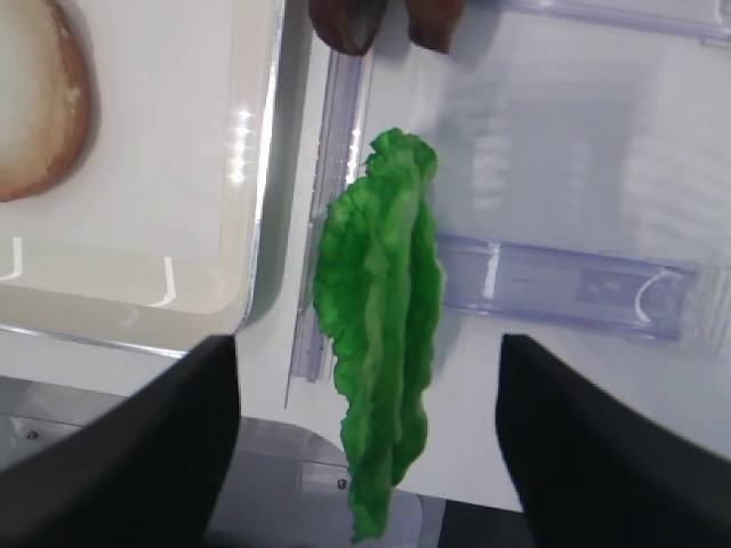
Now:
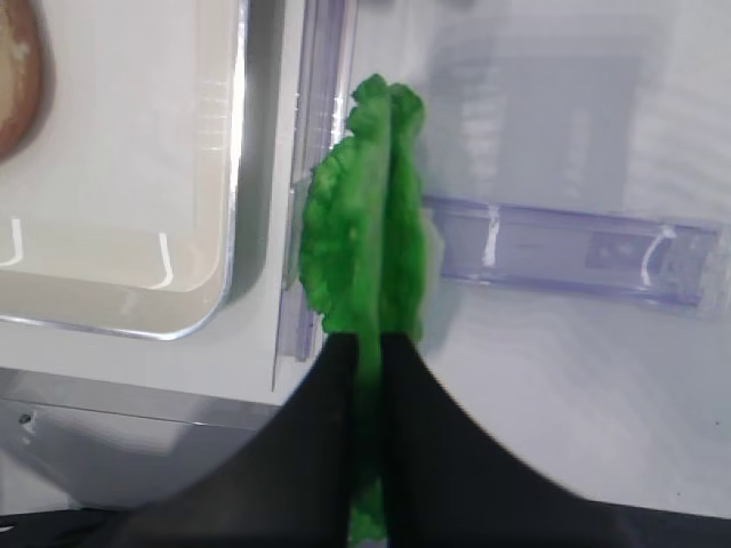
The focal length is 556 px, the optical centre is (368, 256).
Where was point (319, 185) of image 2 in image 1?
[334, 220]
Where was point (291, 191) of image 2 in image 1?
[310, 225]
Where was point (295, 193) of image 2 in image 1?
[313, 227]
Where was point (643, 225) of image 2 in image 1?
[630, 264]
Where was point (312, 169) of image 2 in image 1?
[328, 205]
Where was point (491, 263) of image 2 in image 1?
[490, 294]
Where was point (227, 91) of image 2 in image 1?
[255, 135]
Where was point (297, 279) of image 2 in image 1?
[311, 304]
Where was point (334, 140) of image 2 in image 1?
[348, 181]
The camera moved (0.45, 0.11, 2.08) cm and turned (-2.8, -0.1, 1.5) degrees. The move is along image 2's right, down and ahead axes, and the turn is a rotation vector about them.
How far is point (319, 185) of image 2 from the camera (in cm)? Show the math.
Match in image 1: (334, 220)
Lens distortion: small
With the camera's turn undone = (334, 220) rotated by (2.8, 0.1, -1.5) degrees = (334, 194)
Parallax in x = 334 - 319 = 15 px
Pixels from centre = 334 - 368 = -34 px
Depth = (focal length * move right - pixels from centre * move ahead) / parallax = (556 * 0.45 - (-34) * 2.08) / 15 = (250.2 - (-70.72)) / 15 = 320.92 / 15 = 21.4 cm
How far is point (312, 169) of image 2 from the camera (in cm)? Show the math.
Match in image 1: (328, 205)
Lens distortion: small
With the camera's turn undone = (328, 205) rotated by (2.8, 0.1, -1.5) degrees = (327, 179)
Parallax in x = 327 - 312 = 15 px
Pixels from centre = 327 - 368 = -41 px
Depth = (focal length * move right - pixels from centre * move ahead) / parallax = (556 * 0.45 - (-41) * 2.08) / 15 = (250.2 - (-85.28)) / 15 = 335.48 / 15 = 22.4 cm
